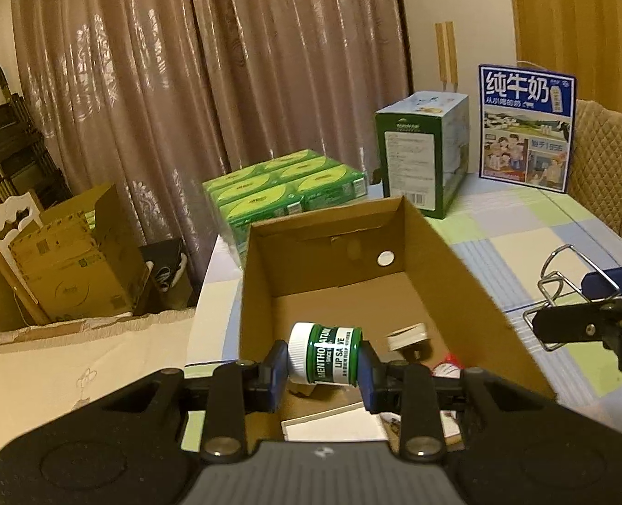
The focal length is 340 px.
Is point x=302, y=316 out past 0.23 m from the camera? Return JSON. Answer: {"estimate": true}
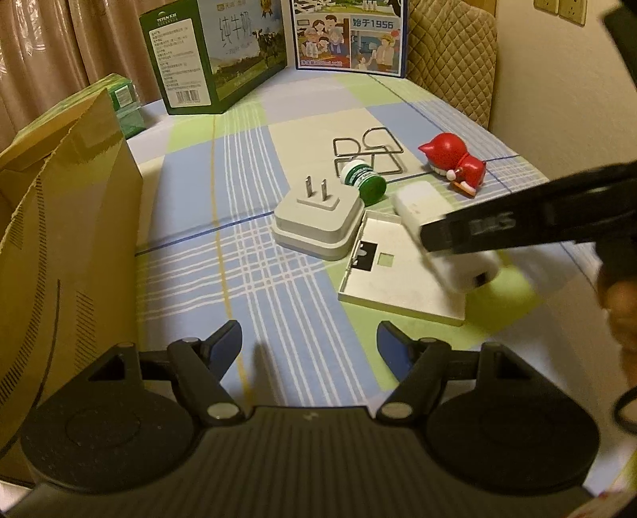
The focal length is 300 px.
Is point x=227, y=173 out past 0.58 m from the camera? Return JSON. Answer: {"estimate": false}
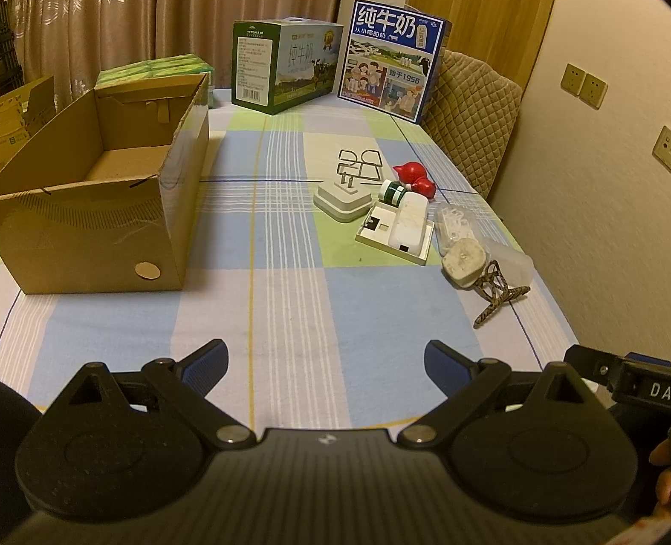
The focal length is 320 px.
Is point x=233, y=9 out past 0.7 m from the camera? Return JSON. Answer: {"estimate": true}
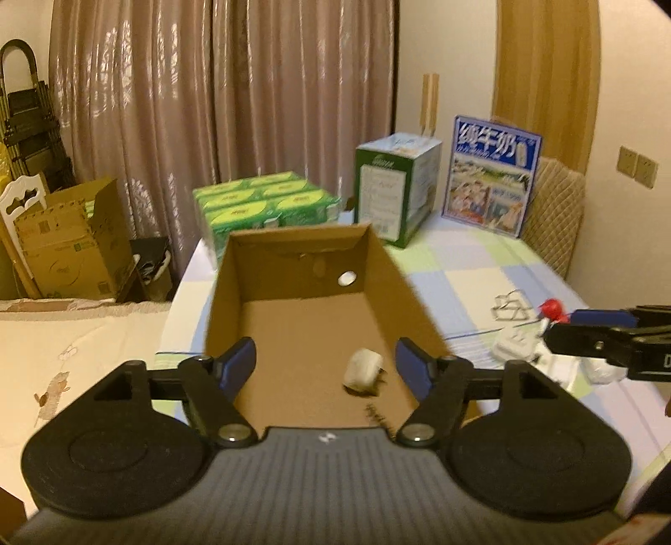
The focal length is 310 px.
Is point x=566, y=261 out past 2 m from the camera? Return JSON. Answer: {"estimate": false}
